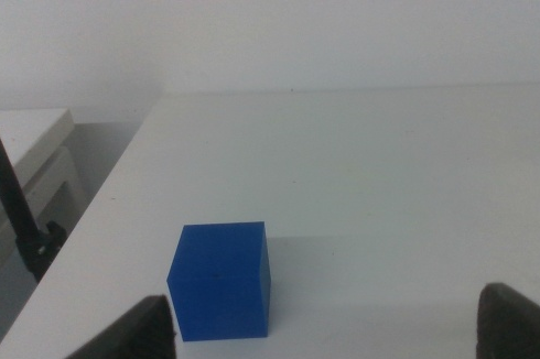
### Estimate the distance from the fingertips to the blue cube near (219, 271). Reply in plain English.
The blue cube near (219, 271) sits 6.4 in from the gripper's fingertips.

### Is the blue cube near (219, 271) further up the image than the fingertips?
Yes.

